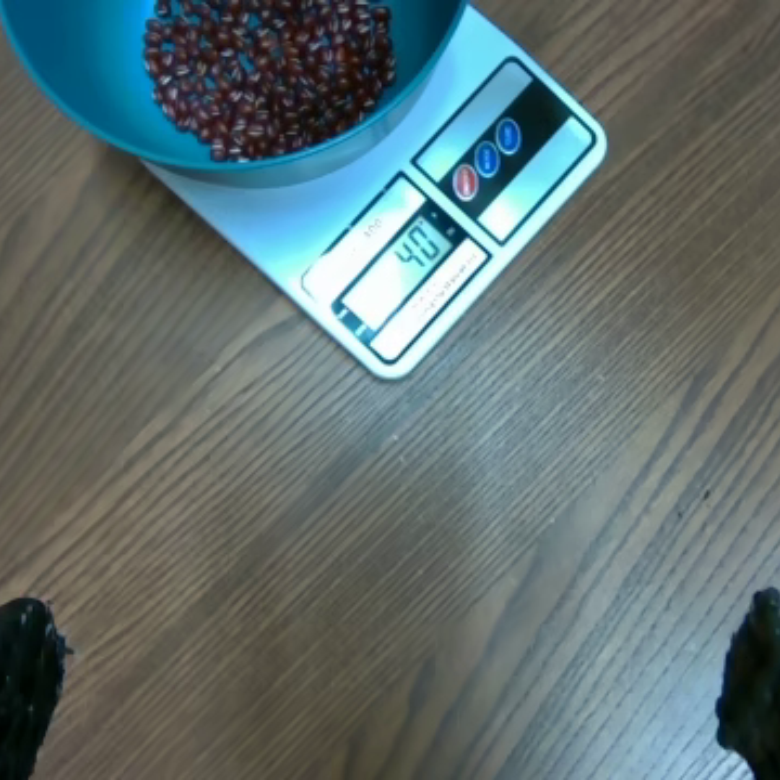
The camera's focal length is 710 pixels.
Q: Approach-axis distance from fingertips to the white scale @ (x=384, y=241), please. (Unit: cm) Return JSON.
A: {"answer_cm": 23.8}
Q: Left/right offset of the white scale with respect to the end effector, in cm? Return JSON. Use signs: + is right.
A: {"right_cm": -0.9}
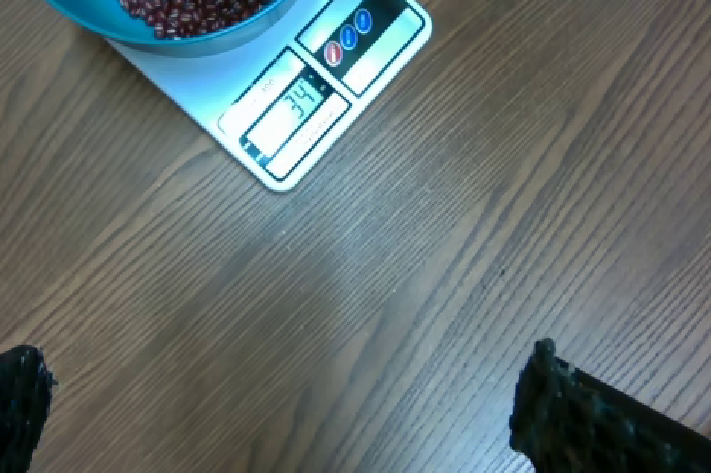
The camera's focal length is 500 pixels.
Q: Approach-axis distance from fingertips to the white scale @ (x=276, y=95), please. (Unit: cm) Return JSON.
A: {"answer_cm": 23.8}
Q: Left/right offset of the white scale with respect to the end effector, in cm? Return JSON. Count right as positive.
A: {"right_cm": -0.9}
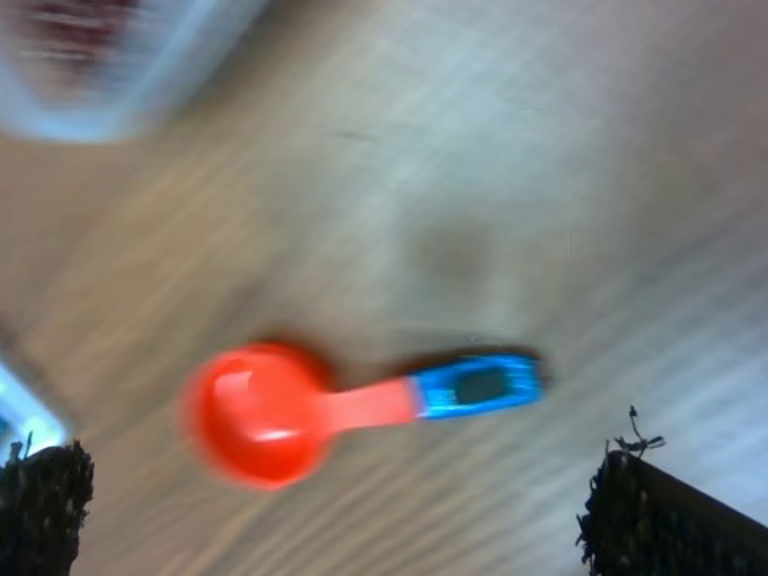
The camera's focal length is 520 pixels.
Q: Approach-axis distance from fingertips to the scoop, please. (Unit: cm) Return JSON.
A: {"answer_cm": 12.1}
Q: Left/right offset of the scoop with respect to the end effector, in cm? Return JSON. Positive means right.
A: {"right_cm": -3.8}
